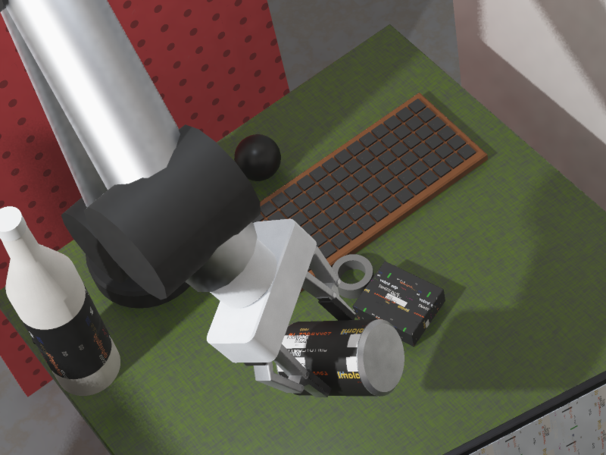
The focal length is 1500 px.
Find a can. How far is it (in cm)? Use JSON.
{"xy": [348, 355], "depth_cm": 142.6}
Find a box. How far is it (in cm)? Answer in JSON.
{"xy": [400, 302], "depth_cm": 167.6}
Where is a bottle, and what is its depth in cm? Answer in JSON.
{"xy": [57, 310], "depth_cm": 155.6}
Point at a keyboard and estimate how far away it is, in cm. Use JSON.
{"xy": [376, 179], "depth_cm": 179.2}
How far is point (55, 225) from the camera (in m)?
2.37
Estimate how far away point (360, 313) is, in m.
1.69
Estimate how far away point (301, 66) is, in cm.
294.5
